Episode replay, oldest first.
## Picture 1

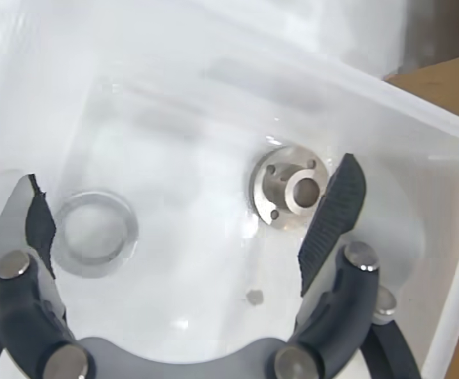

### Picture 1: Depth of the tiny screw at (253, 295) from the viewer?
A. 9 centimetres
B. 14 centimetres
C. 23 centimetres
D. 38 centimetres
C

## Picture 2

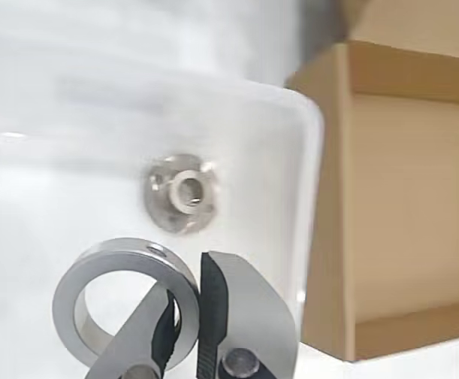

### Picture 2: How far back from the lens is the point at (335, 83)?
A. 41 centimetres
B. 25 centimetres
B

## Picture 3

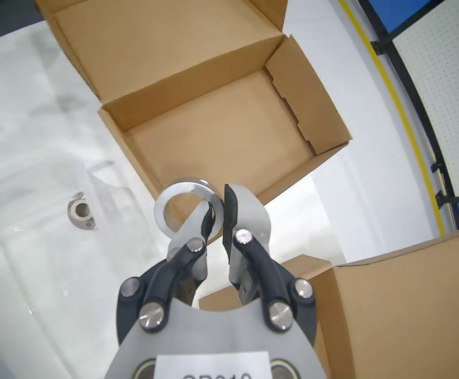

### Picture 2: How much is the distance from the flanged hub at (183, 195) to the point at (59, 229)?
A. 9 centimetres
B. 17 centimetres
A

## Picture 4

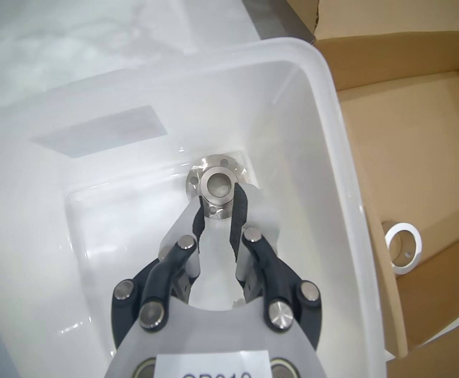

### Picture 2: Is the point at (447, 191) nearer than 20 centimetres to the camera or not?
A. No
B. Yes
A

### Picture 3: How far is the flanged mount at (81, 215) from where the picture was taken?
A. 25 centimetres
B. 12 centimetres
A

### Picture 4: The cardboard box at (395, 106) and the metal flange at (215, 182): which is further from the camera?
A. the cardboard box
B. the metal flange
A

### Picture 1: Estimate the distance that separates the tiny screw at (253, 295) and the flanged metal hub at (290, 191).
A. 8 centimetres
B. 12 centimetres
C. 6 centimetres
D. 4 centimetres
A

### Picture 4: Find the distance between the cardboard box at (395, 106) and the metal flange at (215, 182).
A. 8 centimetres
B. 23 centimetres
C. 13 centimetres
B

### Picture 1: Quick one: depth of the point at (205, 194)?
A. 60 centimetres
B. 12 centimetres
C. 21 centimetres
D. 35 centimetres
C

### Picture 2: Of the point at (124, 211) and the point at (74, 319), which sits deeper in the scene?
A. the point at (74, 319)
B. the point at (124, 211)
B

